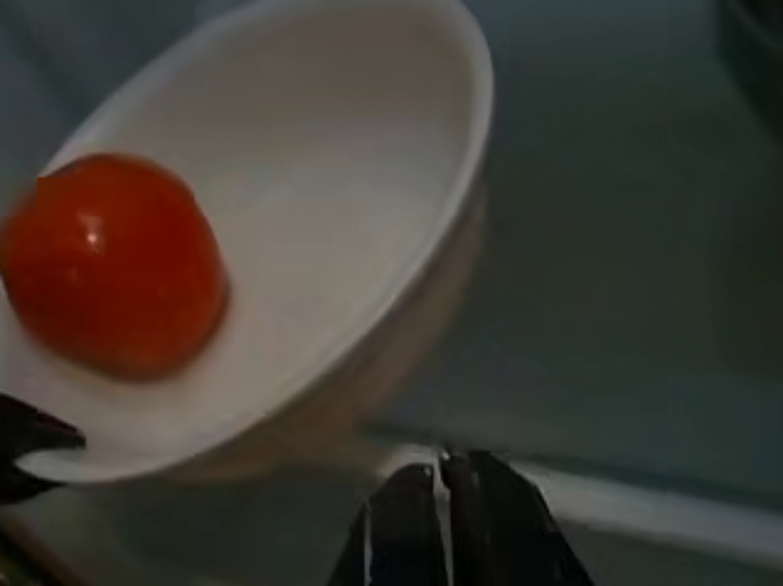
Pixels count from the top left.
1. Is the orange-red round fruit at (x=109, y=254) too wide to fit in a gripper that opens to 4.2 centimeters?
Yes.
2. The white bowl at (x=321, y=114) doesn't move. Which way, right or left, does the orange-red round fruit at (x=109, y=254) need to travel in the image to reach it?
Right.
3. Is the white bowl at (x=321, y=114) down or up from the orange-red round fruit at (x=109, y=254) as it appears in the image?
Up.
